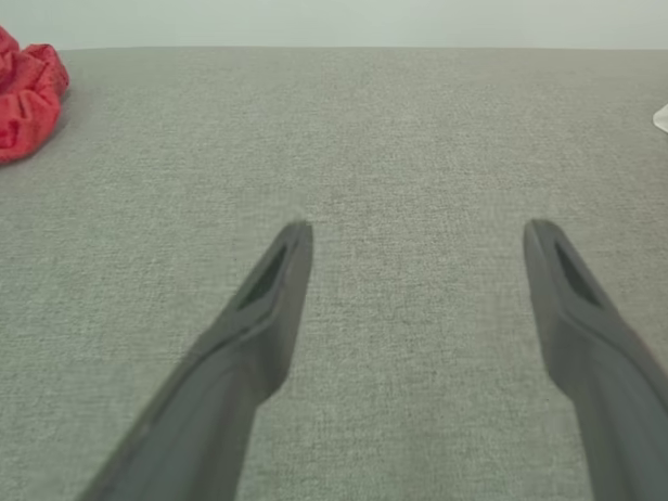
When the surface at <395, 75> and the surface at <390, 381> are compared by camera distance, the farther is the surface at <395, 75>.
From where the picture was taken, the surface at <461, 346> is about 20.6 cm away.
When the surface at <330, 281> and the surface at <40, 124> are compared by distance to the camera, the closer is the surface at <330, 281>.
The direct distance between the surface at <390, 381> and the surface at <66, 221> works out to 18.0 cm.
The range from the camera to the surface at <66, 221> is 27.4 cm.
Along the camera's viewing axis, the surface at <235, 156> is 30.6 cm out.
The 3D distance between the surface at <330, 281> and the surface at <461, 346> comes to 6.3 cm.
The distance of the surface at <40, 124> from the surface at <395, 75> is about 23.4 cm.
